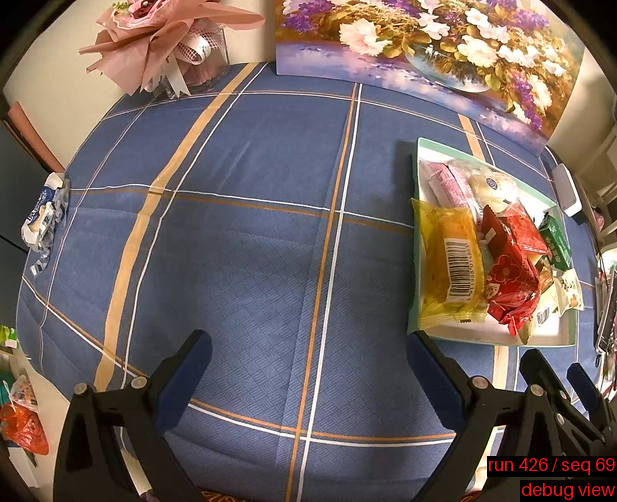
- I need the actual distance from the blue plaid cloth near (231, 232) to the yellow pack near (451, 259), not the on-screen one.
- 0.201 m
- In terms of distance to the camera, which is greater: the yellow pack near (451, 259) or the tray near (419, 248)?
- the tray
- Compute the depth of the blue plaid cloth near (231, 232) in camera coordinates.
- 0.230 m
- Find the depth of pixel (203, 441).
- 0.161 m
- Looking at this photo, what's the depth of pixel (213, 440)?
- 0.162 m
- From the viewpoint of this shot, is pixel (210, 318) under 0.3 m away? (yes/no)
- yes
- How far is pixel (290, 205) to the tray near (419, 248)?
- 0.134 m
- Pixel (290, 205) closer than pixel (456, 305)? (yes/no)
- no
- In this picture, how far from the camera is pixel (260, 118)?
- 0.292 m
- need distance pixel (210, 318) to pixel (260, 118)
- 0.275 m
